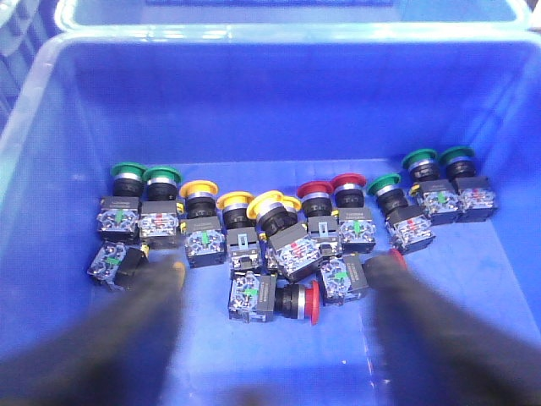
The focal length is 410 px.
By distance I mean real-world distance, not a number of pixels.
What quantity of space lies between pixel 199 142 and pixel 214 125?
30 millimetres

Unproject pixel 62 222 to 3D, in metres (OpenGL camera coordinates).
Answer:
(-0.159, -0.030, -0.320)

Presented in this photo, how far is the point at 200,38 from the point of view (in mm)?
340

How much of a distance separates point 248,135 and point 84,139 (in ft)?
0.506

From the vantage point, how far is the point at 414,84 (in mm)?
390

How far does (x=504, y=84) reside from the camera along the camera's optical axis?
0.394 meters

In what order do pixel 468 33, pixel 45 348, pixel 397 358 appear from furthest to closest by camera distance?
pixel 468 33, pixel 397 358, pixel 45 348

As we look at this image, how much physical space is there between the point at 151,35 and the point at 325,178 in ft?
0.751

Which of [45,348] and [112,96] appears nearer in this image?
[45,348]

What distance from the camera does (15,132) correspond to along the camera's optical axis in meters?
0.273

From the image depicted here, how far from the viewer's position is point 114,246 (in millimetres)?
368

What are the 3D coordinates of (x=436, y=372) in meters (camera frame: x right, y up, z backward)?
(0.030, -0.034, -0.076)

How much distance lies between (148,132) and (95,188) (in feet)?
0.242

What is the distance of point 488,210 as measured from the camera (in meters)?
0.416

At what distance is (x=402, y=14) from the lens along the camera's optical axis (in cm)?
61.6

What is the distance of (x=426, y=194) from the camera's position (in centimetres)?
42.1

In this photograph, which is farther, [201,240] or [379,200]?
[379,200]

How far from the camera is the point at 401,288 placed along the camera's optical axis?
9.5cm

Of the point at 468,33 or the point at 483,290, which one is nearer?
the point at 468,33

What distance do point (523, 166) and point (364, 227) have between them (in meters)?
0.155

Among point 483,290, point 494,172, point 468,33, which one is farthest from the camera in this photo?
point 494,172

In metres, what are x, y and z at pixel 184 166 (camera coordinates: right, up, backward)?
(-0.095, 0.020, -0.456)
